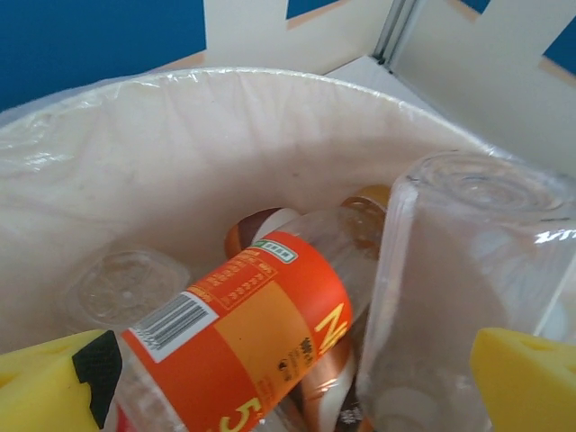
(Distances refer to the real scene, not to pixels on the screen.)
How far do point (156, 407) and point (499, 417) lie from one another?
0.339 ft

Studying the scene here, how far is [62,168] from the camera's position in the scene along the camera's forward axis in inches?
5.23

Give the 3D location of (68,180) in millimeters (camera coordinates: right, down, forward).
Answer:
(-86, -14, 137)

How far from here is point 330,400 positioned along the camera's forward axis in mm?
185

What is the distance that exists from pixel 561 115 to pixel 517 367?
615 mm

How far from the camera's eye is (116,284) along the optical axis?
0.626ft

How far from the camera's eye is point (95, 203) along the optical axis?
0.502 feet

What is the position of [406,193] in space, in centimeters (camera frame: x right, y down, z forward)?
(4.6, -0.8, 13.9)

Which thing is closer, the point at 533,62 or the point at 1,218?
the point at 1,218

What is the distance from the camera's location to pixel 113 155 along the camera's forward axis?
14.8 centimetres

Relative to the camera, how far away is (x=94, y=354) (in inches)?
3.33

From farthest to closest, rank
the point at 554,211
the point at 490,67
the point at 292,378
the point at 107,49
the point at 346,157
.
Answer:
the point at 490,67 > the point at 107,49 > the point at 346,157 > the point at 292,378 > the point at 554,211

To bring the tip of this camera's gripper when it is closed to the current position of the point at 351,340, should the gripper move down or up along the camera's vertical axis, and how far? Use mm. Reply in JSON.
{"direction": "down", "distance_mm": 36}

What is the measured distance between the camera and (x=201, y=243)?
217 millimetres

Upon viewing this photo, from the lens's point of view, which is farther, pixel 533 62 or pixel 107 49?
pixel 533 62

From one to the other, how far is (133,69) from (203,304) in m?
0.330

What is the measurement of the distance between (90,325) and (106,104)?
11.0 centimetres

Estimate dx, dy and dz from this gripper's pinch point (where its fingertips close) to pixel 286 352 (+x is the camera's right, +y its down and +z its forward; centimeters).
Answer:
(-0.2, 1.8, 4.2)

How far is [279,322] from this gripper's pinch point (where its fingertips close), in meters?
0.042

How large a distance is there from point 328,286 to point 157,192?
9.5cm

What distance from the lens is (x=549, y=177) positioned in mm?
134

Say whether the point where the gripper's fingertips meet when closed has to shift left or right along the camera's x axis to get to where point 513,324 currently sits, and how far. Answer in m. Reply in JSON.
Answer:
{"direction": "right", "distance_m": 0.080}

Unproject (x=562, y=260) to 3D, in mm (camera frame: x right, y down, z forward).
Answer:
(86, 14, 110)

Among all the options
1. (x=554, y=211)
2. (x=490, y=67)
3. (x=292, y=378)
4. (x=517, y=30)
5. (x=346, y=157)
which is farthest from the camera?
(x=490, y=67)

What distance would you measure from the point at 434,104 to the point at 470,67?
0.300 feet

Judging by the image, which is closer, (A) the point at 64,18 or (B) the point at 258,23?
(A) the point at 64,18

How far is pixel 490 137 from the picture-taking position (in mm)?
636
